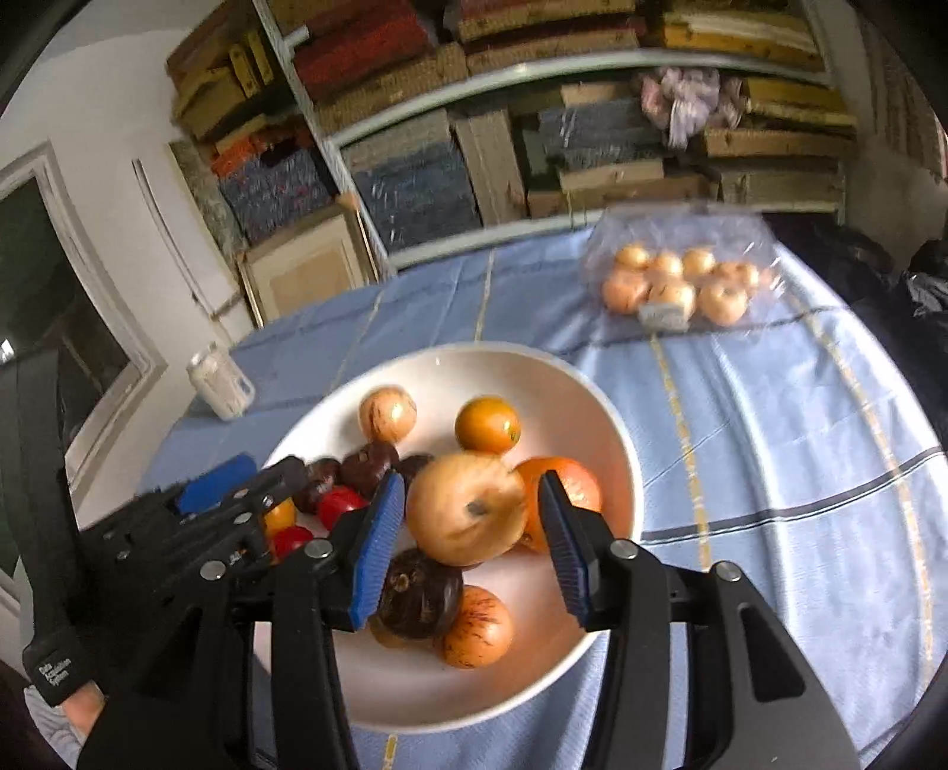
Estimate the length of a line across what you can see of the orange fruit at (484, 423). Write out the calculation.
Actual size ≈ 3.8 cm
Opposite edges: (455, 420), (520, 428)
Size in the image = sqrt((520 - 455)^2 + (428 - 420)^2) = 65 px
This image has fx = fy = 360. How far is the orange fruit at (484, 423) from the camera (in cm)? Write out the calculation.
Depth = focal length * actual size / size in the image = 360 * 3.8 / 65 = 21.0 cm
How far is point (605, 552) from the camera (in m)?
0.075
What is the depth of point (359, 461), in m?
0.232
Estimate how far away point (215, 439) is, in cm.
38.3
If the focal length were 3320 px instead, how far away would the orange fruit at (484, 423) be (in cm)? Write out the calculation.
Depth = focal length * actual size / size in the image = 3320 * 3.8 / 65 = 194.1 cm
